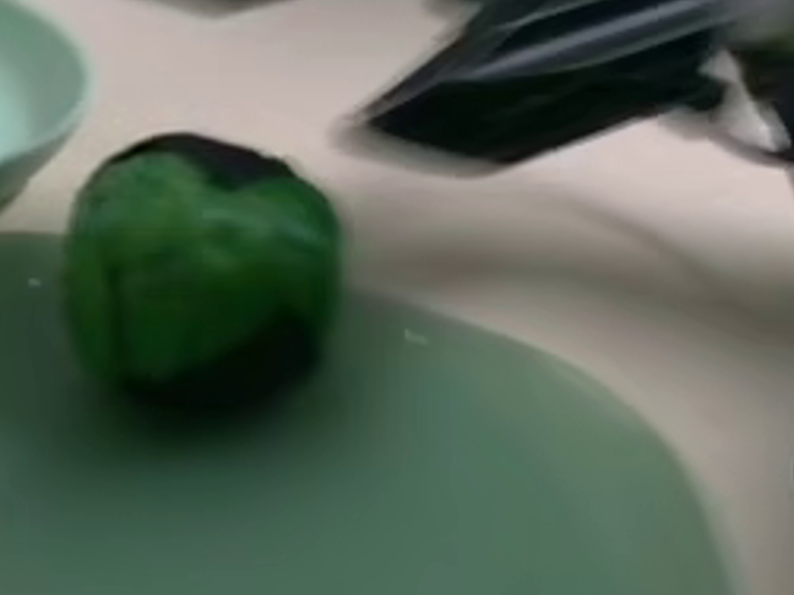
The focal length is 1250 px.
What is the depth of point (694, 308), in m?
0.352
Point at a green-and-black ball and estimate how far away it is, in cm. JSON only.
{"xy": [200, 251], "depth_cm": 23.3}
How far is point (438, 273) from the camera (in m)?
0.340
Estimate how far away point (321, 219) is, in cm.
24.6
